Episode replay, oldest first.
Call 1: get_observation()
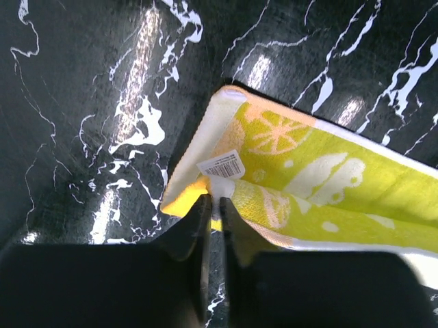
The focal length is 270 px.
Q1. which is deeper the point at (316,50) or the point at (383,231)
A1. the point at (383,231)

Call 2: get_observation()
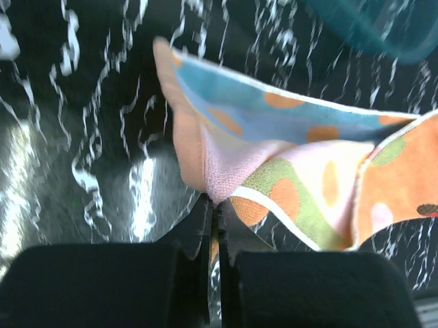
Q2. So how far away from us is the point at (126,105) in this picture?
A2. 27.4 centimeters

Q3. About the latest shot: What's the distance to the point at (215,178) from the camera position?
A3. 13.1 centimeters

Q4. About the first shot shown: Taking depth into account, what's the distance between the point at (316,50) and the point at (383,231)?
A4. 16.9 centimeters

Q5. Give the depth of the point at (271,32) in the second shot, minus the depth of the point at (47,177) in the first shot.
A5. 10.6 centimeters

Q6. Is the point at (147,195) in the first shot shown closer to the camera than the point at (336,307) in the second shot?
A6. nope

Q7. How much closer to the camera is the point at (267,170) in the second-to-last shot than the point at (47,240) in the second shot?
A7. 3.7 centimeters

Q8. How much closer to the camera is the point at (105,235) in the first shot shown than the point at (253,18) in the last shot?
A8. 5.2 centimeters

